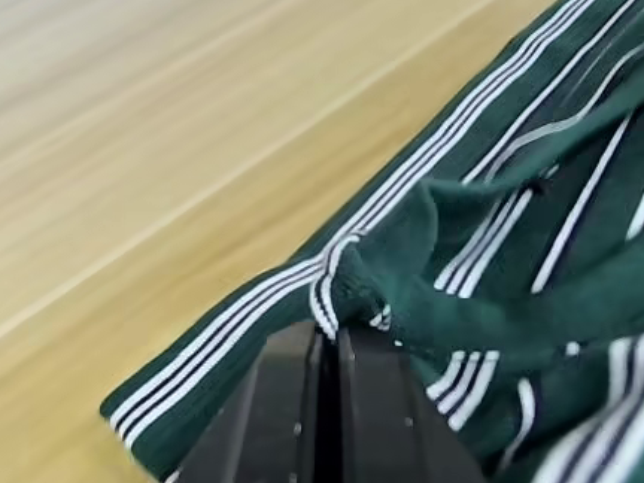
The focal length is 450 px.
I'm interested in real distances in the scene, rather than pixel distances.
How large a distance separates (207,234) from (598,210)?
0.398 feet

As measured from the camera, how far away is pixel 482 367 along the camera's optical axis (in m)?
0.10

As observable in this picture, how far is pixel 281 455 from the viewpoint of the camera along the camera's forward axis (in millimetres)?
58

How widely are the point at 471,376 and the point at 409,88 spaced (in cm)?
13.6

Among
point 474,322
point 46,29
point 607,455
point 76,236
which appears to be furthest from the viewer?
point 46,29

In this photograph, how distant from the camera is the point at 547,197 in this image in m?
0.13

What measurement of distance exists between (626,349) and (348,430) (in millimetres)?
66

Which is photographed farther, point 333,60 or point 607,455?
point 333,60

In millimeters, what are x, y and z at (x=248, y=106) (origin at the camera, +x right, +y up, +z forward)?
(-35, 63, 219)

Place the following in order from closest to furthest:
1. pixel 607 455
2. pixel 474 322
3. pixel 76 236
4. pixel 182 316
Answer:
1. pixel 607 455
2. pixel 474 322
3. pixel 182 316
4. pixel 76 236

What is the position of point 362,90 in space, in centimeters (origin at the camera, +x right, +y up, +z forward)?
(1.8, 6.6, 20.4)

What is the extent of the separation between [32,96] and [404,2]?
0.764 feet

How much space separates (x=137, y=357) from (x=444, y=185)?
0.10 m

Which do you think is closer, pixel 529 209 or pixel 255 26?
pixel 529 209

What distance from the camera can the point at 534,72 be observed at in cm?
16.6

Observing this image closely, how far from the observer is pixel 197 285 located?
14.6 centimetres

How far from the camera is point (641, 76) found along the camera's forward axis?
145 millimetres

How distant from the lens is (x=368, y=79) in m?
0.21

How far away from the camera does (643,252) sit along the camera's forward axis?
10.6 centimetres

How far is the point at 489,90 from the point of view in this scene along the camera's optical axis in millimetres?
163

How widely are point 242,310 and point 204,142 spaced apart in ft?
0.38

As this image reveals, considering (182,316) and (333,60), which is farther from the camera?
(333,60)

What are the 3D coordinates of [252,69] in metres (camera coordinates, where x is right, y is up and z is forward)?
(-0.036, 0.090, 0.245)
